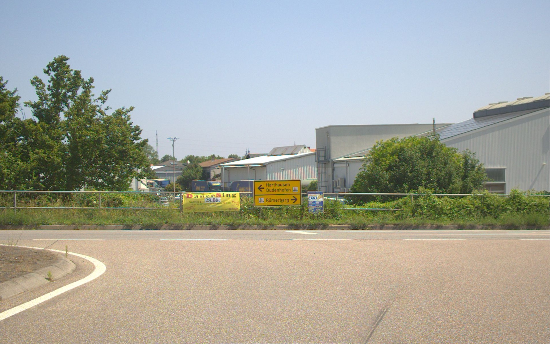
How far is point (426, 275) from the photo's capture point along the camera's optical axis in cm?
1416

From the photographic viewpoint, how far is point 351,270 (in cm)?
1484

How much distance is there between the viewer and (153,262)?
16.4 metres

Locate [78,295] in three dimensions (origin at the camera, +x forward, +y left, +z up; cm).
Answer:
(1159, 230, -149)

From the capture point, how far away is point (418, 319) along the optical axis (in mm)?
9657

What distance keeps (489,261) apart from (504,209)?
21930mm

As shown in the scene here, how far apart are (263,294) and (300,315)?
183cm

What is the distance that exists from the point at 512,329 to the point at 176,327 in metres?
3.16

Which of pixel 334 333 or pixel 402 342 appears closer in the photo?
pixel 402 342

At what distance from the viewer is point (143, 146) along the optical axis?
140 ft

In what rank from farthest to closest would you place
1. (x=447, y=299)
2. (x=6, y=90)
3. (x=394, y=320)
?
1. (x=6, y=90)
2. (x=447, y=299)
3. (x=394, y=320)

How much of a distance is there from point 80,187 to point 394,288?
28.2 m

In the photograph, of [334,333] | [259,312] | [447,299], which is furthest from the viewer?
[447,299]

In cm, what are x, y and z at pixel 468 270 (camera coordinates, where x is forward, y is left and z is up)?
(1516, -301, -156)

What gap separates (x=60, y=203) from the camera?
120 ft

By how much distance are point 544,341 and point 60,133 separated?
31548 mm

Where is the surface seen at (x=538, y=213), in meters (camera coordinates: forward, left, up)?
(36.01, -9.73, -1.64)

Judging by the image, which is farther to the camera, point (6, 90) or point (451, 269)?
point (6, 90)

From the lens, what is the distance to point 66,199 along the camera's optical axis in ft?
124

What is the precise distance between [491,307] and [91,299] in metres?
4.54

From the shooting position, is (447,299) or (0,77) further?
(0,77)

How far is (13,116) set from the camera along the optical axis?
1522 inches

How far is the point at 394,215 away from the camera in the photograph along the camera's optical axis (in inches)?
1487
